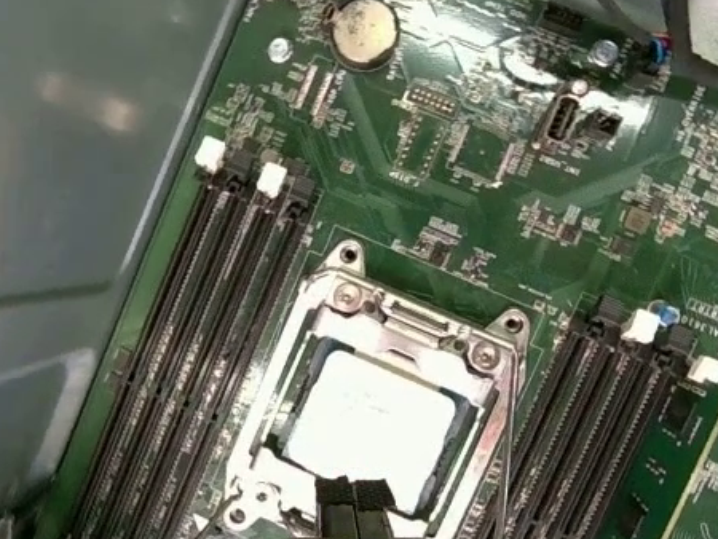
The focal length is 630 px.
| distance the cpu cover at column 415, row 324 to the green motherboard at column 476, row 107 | 7.0 cm |
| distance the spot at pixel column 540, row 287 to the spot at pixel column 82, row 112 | 14.1 cm |
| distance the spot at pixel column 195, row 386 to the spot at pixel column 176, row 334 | 1.9 cm |
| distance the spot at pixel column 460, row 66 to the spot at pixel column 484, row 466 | 12.6 cm |
